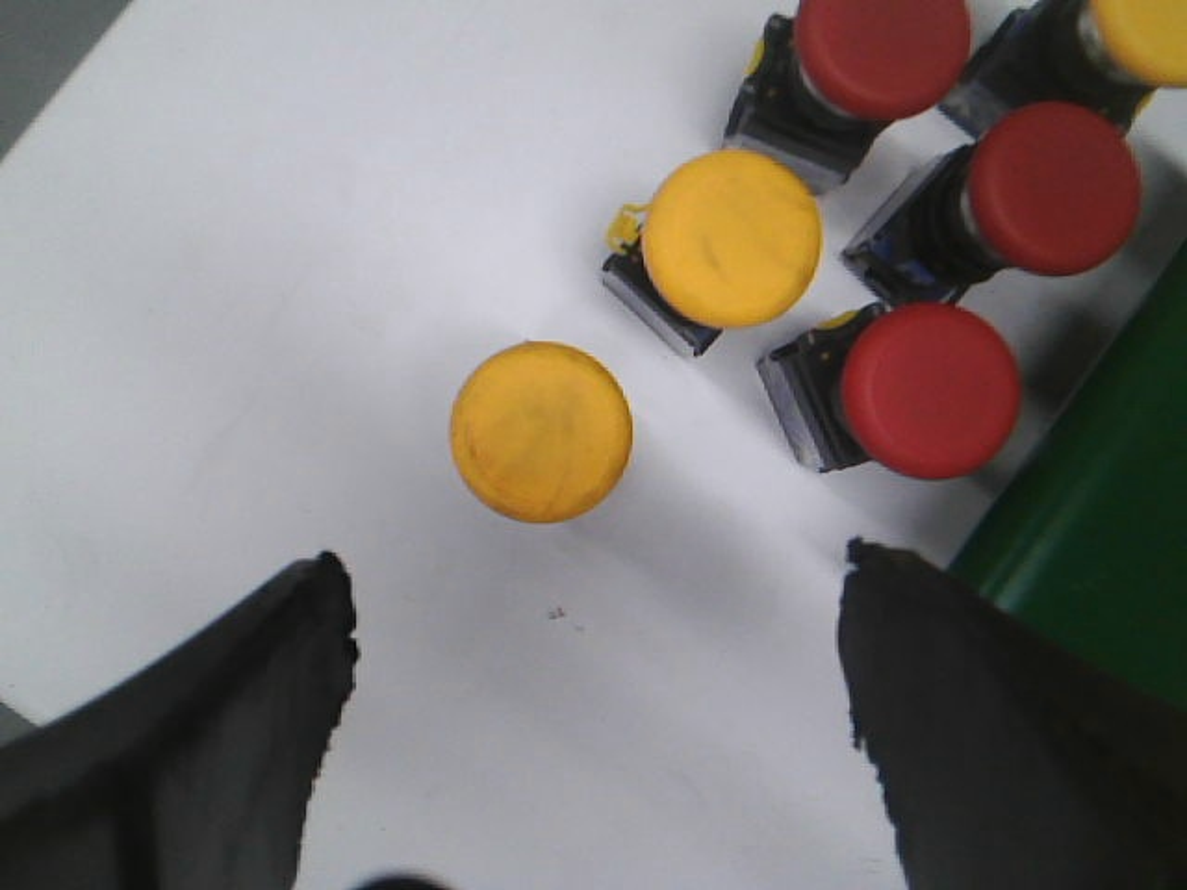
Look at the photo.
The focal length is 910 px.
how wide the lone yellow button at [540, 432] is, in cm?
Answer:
3.9 cm
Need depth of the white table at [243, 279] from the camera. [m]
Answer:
0.257 m
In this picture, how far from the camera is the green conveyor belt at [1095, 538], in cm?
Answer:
20.8 cm
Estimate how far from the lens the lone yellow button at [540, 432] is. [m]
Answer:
0.193 m
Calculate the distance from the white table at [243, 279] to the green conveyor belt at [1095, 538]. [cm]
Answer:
22.7 cm
